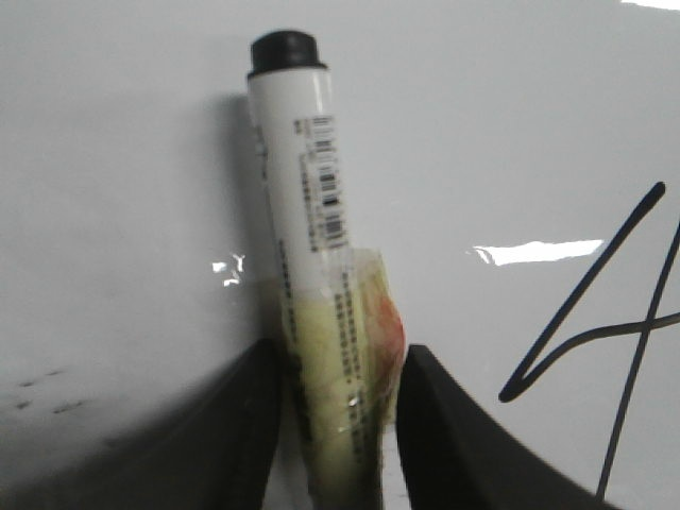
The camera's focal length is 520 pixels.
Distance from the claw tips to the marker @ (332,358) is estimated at 0.8 in.
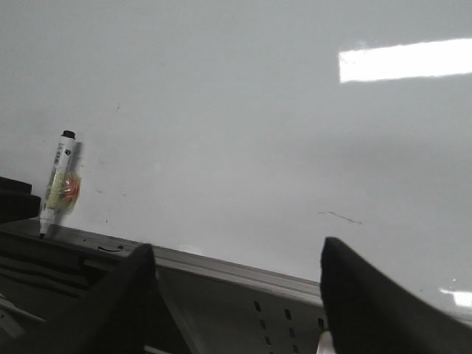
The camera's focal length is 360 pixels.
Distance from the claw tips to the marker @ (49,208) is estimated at 15.1 in.
